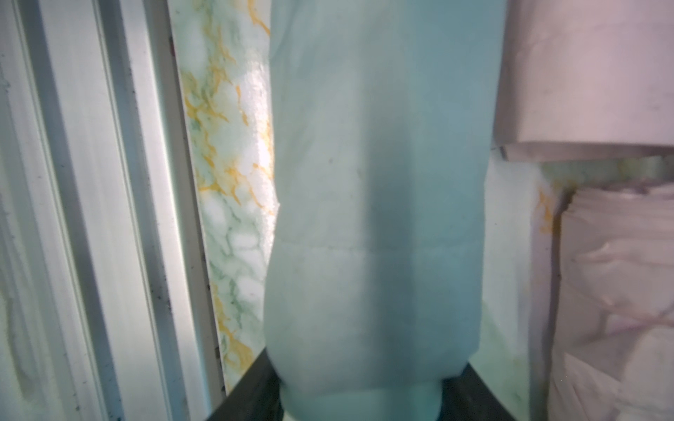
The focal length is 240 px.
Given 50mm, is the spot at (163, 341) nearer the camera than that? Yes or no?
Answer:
no
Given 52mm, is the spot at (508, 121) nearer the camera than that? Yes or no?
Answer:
no
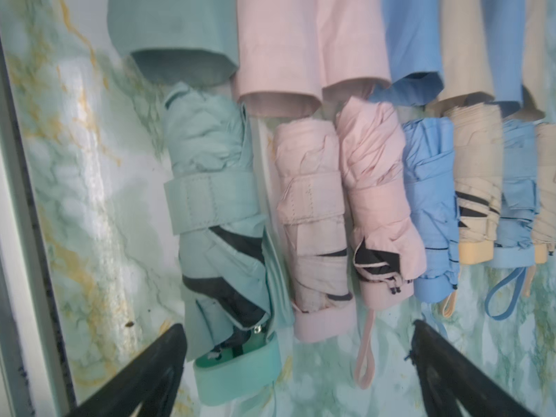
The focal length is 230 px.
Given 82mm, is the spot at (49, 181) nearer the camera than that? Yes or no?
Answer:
no
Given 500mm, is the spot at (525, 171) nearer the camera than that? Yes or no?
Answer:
yes
